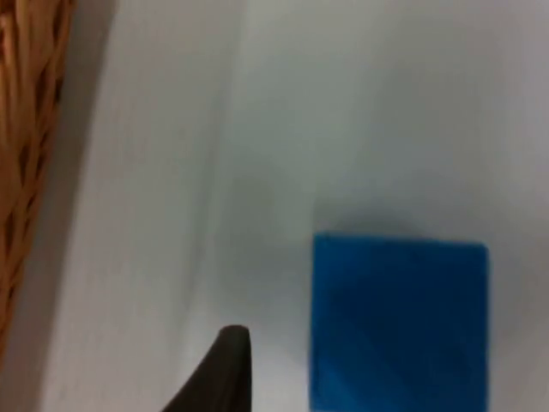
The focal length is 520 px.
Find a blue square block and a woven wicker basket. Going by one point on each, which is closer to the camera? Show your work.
Blue square block: pixel (398, 321), depth ≈ 14.6 cm
Woven wicker basket: pixel (26, 154), depth ≈ 17.5 cm
Comparison: 14.6 < 17.5
Closer: blue square block
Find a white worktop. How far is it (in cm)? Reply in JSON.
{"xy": [343, 112], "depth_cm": 20.6}
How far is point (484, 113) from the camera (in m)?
0.203
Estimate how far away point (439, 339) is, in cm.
14.5
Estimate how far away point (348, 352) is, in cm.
14.7
